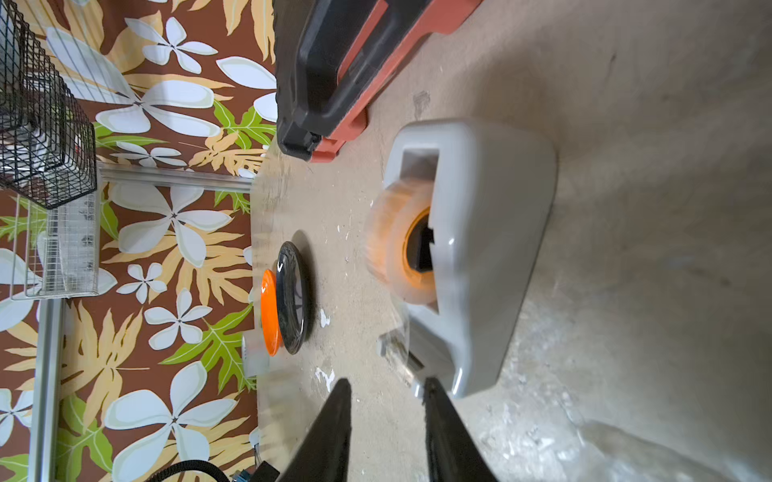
The grey tape dispenser near 493,250: still ahead of the fingertips after they advance 7 centimeters in the direction they face?
no

Where is the grey tape dispenser near 493,250 left-right relative to the gripper fingers, and how far?
right 4.1 centimeters

up or down in the picture so the gripper points at the grey tape dispenser near 493,250
up

